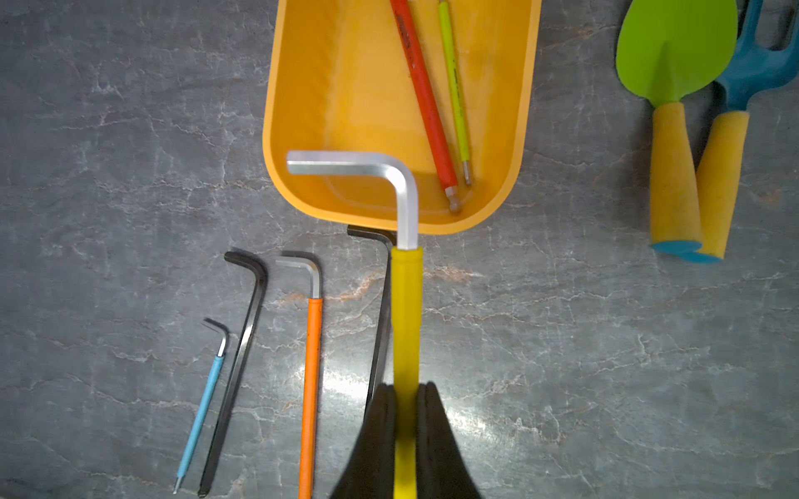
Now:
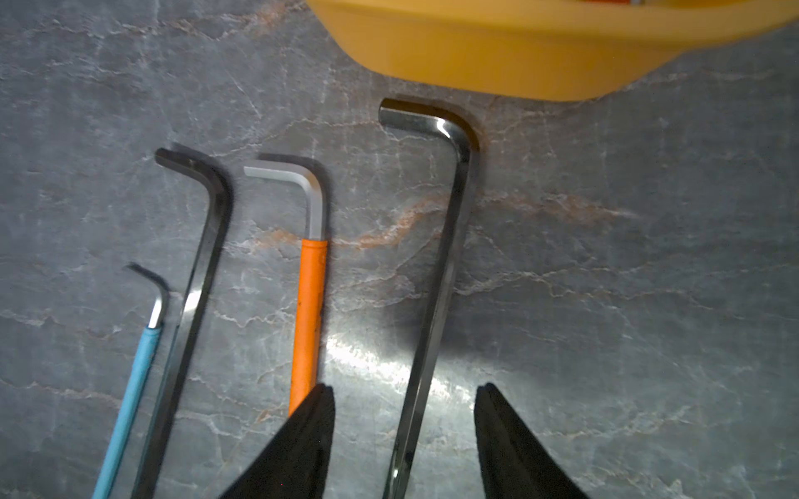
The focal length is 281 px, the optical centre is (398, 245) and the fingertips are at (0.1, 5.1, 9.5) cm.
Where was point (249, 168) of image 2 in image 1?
[278, 261]
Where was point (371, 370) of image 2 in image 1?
[349, 370]
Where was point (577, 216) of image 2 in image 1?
[453, 277]
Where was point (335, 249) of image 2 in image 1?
[327, 302]
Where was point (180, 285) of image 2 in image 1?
[236, 329]
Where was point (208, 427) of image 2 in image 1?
[253, 416]
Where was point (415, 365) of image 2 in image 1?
[373, 364]
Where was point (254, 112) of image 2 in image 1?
[279, 229]
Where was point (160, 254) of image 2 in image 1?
[223, 311]
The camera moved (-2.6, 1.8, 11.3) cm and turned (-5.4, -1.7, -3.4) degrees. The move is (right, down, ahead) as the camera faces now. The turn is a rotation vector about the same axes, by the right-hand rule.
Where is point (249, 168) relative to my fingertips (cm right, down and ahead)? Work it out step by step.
Match in image 1: (278, 261)
Lens distortion: small, but non-square pixels can throw off triangulation
Depth by eye ~ 13.0 cm
Right of the camera ~ -6.9 cm
Down from the camera ~ -3.3 cm
Offset = (right, down, depth) - fingertips = (-6.9, -3.3, 13.0) - (0.1, 5.1, 9.5) = (-7.0, -8.4, 3.5) cm
Between the fingers? no
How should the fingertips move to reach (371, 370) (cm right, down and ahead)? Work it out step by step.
Match in image 1: (349, 370)
Lens distortion: small, but non-square pixels can throw off triangulation
Depth by eye ~ 13.8 cm
Right of the camera ~ -1.4 cm
Down from the camera ~ 5.8 cm
Offset = (right, down, depth) - fingertips = (-1.4, 5.8, 13.8) - (0.1, 5.1, 9.5) = (-1.5, 0.7, 4.3) cm
Between the fingers? no
